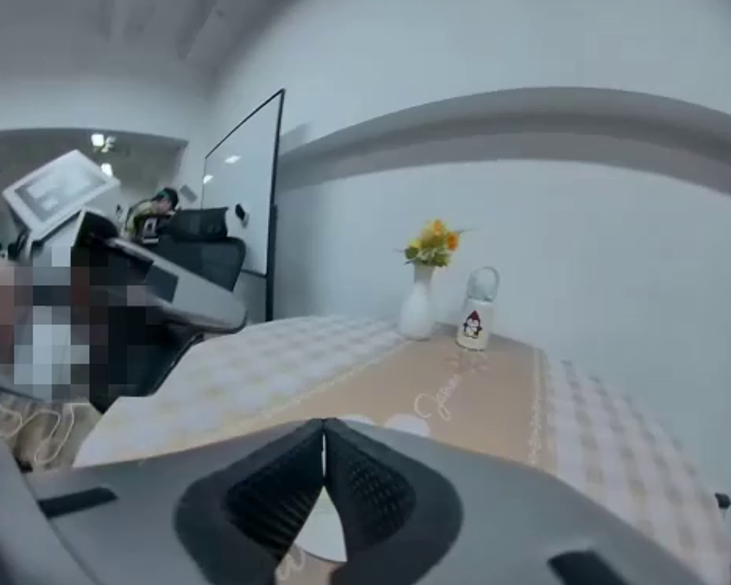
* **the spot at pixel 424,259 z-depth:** 0.556 meters
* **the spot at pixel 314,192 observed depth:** 1.109 meters
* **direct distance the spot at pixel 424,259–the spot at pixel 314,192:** 0.797 meters
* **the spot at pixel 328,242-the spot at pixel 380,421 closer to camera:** the spot at pixel 380,421
